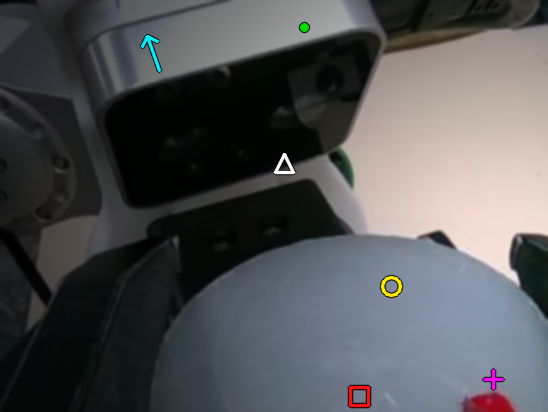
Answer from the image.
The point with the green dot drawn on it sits 9.6 cm from the camera.
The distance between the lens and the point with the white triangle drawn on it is 12.9 cm.
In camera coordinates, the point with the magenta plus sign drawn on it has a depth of 7.3 cm.
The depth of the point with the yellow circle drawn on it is 8.7 cm.
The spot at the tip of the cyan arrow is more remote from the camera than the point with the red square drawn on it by 2.3 cm.
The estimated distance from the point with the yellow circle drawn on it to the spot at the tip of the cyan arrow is 4.6 cm.
